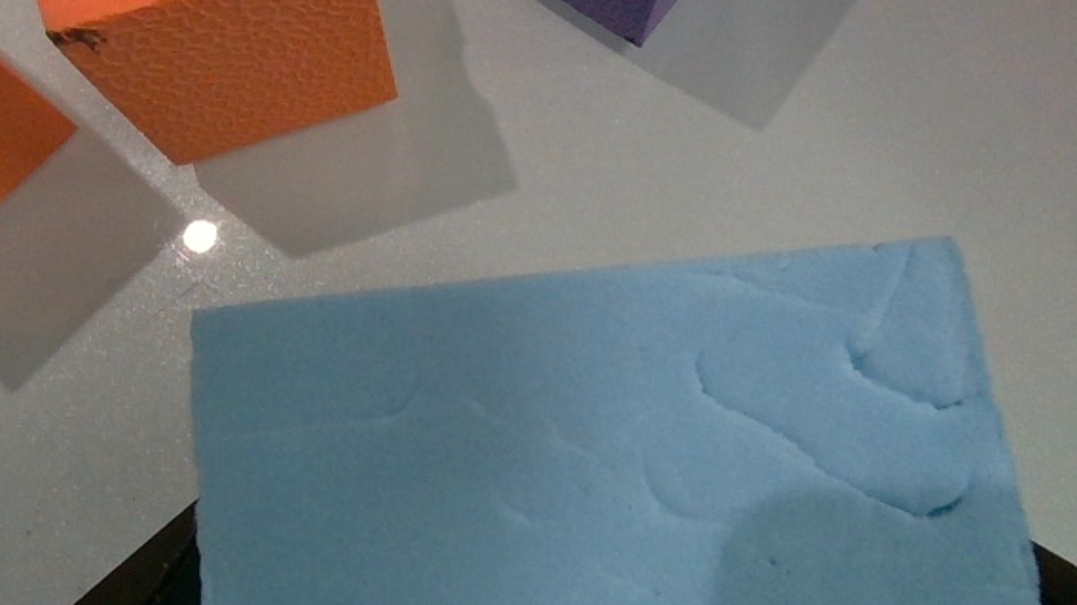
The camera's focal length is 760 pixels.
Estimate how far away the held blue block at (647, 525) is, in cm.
6.5
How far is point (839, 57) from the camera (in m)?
0.197
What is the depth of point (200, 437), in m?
0.067
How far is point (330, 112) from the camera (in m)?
0.189
